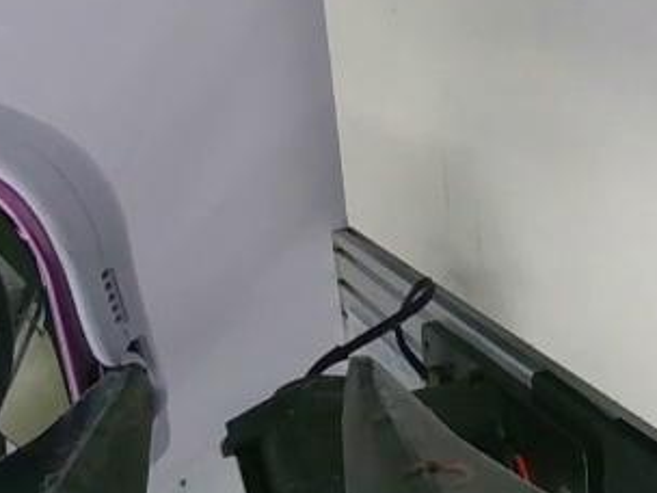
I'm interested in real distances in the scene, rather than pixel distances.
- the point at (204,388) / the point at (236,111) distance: 24.3 centimeters
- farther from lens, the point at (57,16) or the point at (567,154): the point at (57,16)
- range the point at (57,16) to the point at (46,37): 1.8 centimeters
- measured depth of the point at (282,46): 75.4 centimeters
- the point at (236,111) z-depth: 75.7 centimeters
